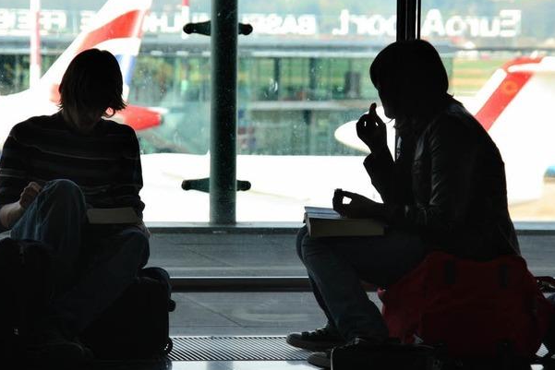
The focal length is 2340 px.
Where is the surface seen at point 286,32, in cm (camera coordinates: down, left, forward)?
(-74, -4, 1142)

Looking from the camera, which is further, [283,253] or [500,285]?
[283,253]

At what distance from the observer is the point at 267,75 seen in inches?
444

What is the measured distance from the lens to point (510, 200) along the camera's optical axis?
1206 cm

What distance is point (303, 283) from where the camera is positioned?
1080 centimetres

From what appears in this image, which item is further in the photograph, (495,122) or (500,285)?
(495,122)

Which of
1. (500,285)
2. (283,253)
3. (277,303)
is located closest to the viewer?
(500,285)

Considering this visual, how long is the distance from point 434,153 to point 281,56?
4.63 metres

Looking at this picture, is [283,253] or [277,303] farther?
[283,253]

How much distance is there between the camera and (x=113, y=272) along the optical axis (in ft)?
23.4

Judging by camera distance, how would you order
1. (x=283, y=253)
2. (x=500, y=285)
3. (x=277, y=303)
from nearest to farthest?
(x=500, y=285) < (x=277, y=303) < (x=283, y=253)

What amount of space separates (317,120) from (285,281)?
1.02 metres

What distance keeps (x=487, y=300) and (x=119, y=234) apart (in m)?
1.19

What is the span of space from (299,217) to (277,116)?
0.51 m

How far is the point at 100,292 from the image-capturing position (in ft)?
23.2

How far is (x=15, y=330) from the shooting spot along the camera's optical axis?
279 inches

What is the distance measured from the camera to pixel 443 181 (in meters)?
6.72

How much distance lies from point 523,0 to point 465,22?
38cm

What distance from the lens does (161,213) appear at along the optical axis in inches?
444

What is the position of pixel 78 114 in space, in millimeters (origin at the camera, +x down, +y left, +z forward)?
(-224, 635, 7490)

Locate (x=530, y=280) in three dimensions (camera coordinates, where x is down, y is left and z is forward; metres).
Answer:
(0.28, -0.75, 6.92)

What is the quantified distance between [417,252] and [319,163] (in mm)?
4678

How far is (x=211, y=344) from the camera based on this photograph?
26.4 feet
